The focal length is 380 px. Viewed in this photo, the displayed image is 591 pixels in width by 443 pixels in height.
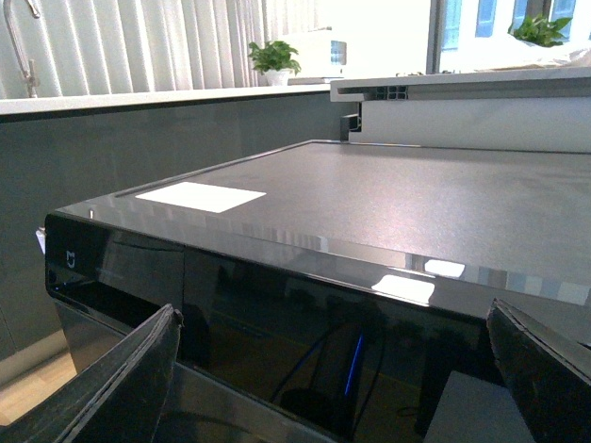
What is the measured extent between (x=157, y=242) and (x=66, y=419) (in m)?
0.243

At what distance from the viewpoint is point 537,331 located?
0.086 metres

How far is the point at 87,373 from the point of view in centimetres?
7.2

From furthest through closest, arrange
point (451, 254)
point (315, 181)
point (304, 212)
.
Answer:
1. point (315, 181)
2. point (304, 212)
3. point (451, 254)

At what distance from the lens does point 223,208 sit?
367 mm

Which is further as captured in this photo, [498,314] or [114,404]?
[498,314]

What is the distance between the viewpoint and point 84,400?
6.6 cm

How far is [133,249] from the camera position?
1.020 feet

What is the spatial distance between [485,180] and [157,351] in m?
0.443

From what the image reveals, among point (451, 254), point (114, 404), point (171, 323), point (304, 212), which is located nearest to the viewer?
point (114, 404)

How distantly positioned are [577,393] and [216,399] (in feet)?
0.862

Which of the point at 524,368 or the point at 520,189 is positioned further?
the point at 520,189

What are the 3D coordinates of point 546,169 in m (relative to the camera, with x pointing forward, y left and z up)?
(0.484, -0.324, 0.068)

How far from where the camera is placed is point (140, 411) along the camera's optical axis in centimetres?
8.0

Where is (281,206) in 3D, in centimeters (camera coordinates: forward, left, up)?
(37.1, 1.4, 1.4)

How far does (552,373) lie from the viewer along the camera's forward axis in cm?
7.7

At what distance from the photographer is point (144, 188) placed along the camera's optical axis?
1.483ft

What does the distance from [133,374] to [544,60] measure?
740 millimetres

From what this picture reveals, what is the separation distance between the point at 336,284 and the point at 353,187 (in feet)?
0.794

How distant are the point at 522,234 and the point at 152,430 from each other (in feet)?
0.949

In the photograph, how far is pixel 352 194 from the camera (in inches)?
15.95

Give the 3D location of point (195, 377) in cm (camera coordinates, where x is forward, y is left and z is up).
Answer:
(29.0, 7.8, -12.2)

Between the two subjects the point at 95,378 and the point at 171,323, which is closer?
the point at 95,378
